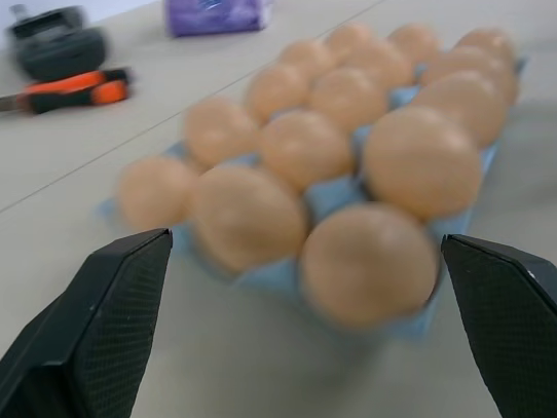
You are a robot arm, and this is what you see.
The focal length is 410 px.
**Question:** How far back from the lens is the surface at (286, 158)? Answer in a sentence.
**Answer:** In this image, the depth of the surface at (286, 158) is roughly 163 mm.

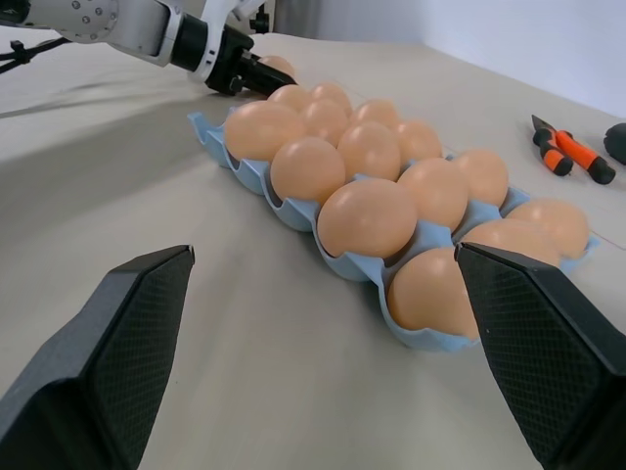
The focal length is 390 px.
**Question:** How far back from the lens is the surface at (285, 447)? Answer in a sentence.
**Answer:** In this image, the depth of the surface at (285, 447) is roughly 133 mm.

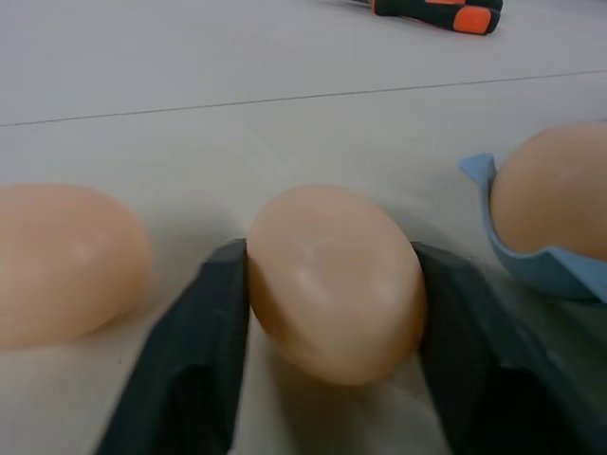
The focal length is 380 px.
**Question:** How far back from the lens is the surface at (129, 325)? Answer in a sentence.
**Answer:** In this image, the depth of the surface at (129, 325) is roughly 101 mm.

